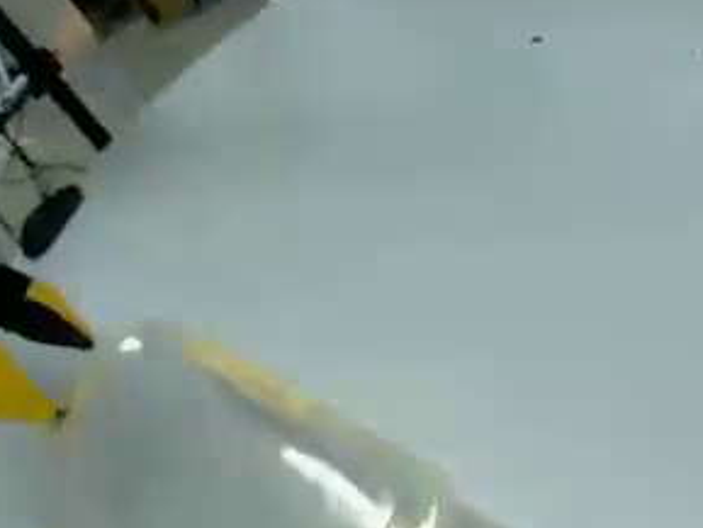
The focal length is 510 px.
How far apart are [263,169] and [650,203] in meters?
0.283

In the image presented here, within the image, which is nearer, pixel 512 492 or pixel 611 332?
pixel 512 492

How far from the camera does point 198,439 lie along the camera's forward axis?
0.855 ft

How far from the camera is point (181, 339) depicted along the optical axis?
31.5 centimetres

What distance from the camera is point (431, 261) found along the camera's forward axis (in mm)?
277

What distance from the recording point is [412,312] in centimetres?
26.0

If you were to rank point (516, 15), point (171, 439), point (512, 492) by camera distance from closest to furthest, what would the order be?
1. point (512, 492)
2. point (171, 439)
3. point (516, 15)

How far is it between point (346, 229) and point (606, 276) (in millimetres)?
157

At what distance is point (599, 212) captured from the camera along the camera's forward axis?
0.258 meters

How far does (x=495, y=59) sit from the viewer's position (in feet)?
1.304

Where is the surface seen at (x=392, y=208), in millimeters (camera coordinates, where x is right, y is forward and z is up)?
(25, 316, 35)

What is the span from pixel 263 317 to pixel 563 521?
0.198 meters

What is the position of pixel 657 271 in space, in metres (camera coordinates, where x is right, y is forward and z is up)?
(0.151, 0.223, 0.003)

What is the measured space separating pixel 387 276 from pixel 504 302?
0.223ft

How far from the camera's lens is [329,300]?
287 mm

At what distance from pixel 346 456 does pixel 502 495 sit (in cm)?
7.4

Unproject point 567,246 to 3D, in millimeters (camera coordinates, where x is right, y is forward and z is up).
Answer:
(112, 251, 12)

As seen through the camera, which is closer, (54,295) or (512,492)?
(512,492)

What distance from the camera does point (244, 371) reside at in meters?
0.275

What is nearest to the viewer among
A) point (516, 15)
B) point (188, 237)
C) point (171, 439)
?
point (171, 439)

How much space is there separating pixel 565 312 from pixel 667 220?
8.5 centimetres

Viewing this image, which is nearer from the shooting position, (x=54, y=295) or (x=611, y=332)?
(x=611, y=332)

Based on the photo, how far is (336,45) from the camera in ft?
1.734
